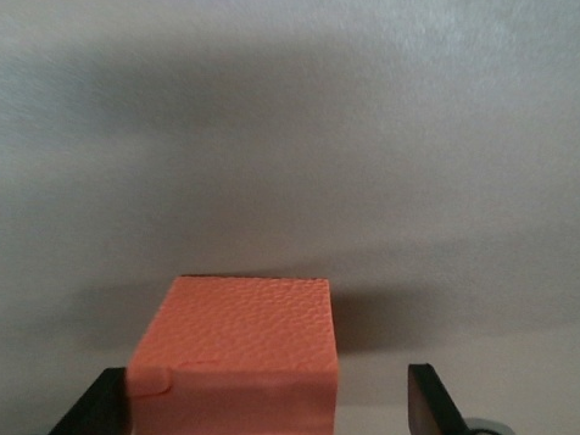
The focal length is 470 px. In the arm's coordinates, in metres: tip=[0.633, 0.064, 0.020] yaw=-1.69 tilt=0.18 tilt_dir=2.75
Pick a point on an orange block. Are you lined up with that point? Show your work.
Orange block: at (232, 368)
Where the gripper would land: (270, 370)
Gap right in the image ≈ -0.007 m
Gap up in the image ≈ 0.022 m
Image right, in the arm's axes = (cos(yaw), sin(yaw)) = (cos(-1.69), sin(-1.69)) = (-0.119, -0.993)
Image up, in the arm's axes = (-sin(yaw), cos(yaw)) = (0.993, -0.119)
Move = gap right × image right + gap up × image up = -0.007 × (-0.119, -0.993) + 0.022 × (0.993, -0.119) = (0.023, 0.004) m
Target = tip + move = (0.633, 0.064) + (0.023, 0.004) = (0.656, 0.068) m
Distance to move = √(0.023² + 0.004²) = 0.023 m
Lined up (within 0.02 m)? 0.023 ≥ 0.02, so no
